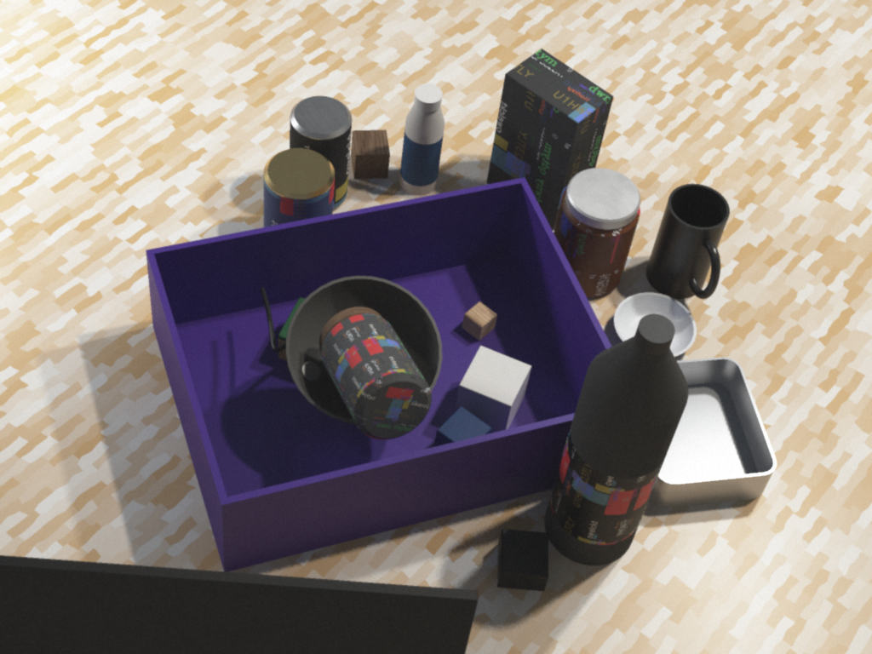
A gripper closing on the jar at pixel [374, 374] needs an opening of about 0.07 m.
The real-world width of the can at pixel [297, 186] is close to 0.07 m.
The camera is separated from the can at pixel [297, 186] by 1.52 m.
